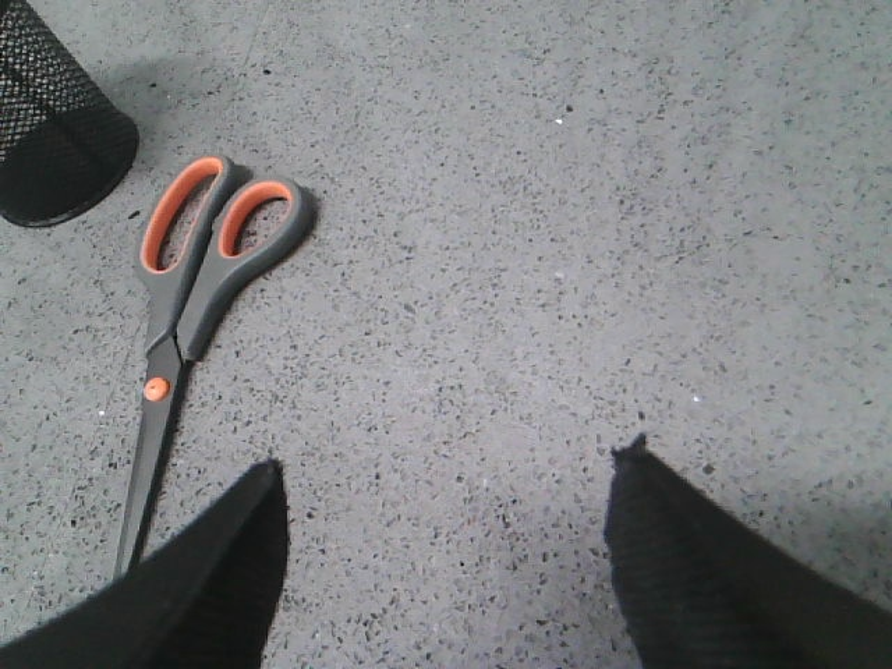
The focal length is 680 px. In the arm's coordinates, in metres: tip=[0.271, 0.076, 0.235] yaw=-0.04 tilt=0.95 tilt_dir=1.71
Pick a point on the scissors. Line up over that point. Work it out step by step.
Scissors: pixel (193, 291)
Where the gripper would land: (548, 616)
Error right in the picture ≈ -0.138 m
Error up in the picture ≈ 0.136 m
Picture right, in the arm's axes = (cos(yaw), sin(yaw)) = (cos(-0.04), sin(-0.04)) = (0.999, -0.040)
Picture up, in the arm's axes = (-sin(yaw), cos(yaw)) = (0.040, 0.999)
Move = error right × picture right + error up × picture up = -0.138 × (0.999, -0.040) + 0.136 × (0.040, 0.999) = (-0.132, 0.141) m
Goal = tip + move = (0.271, 0.076) + (-0.132, 0.141) = (0.139, 0.217) m
Distance to move = √((-0.132)² + 0.141²) = 0.193 m
Already lined up (within 0.02 m)? 0.193 ≥ 0.02, so no
